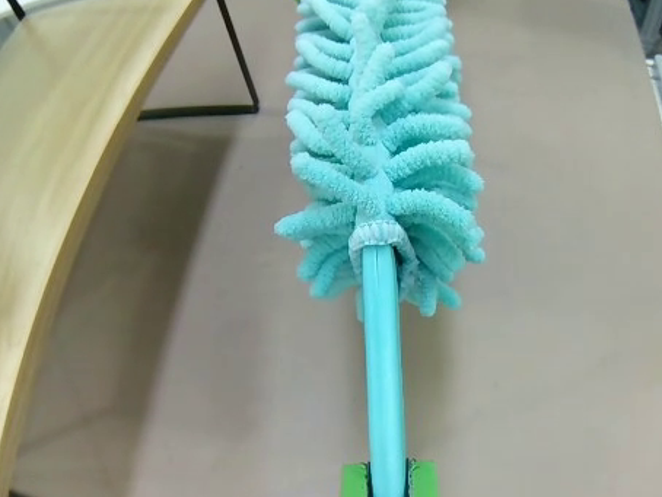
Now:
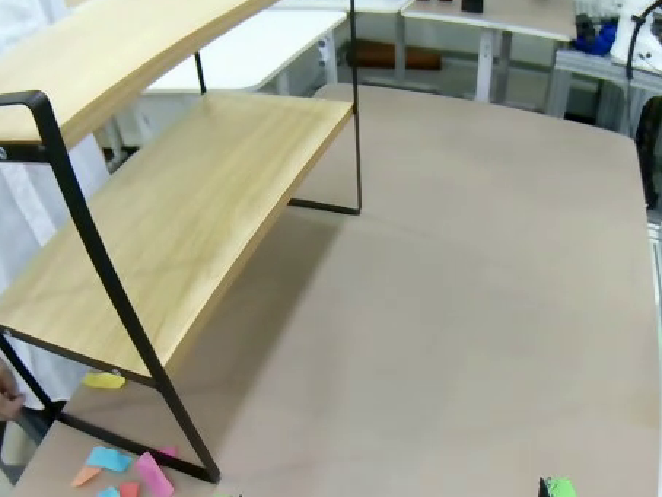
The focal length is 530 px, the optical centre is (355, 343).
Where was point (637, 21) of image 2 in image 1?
out of view
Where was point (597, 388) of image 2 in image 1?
[612, 335]
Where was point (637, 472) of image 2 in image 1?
out of view
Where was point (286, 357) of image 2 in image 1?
[186, 354]
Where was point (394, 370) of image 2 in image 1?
[329, 351]
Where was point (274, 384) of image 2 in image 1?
[177, 397]
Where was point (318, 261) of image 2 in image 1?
[211, 196]
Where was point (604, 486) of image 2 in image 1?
[627, 484]
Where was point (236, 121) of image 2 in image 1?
[52, 49]
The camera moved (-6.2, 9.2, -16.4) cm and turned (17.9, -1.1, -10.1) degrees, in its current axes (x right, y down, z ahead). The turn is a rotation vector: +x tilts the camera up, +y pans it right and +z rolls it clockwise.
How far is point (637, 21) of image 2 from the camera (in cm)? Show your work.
In image 1: out of view, so can't triangulate
Depth ≈ 132.7 cm
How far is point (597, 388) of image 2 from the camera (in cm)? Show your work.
In image 1: (612, 335)
Lens distortion: too large to triangulate
Depth ≈ 50.0 cm
